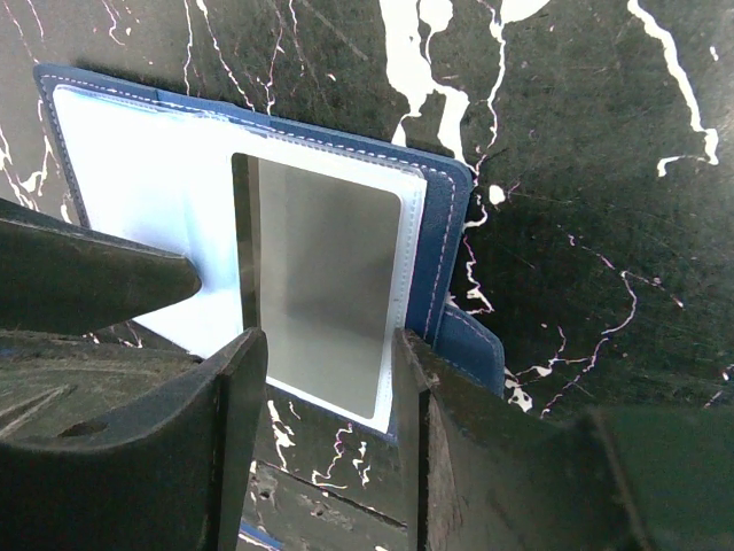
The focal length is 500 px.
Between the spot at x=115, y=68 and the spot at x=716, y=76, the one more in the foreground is the spot at x=716, y=76.
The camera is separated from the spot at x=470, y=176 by 12.2 centimeters.
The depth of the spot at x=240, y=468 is 11.4 centimeters.
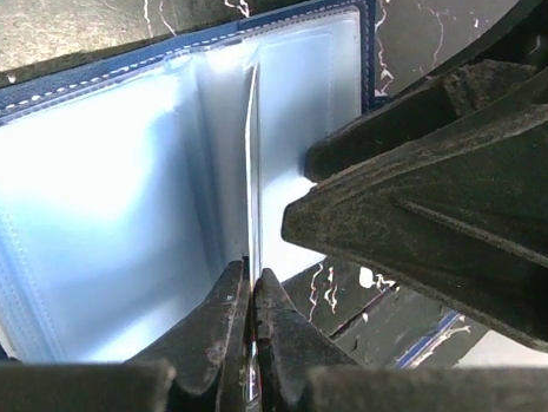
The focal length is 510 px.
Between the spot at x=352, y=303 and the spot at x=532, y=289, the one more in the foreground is the spot at x=532, y=289.
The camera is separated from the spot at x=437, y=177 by 12.8 centimeters.
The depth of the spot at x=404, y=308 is 29.5 centimeters.
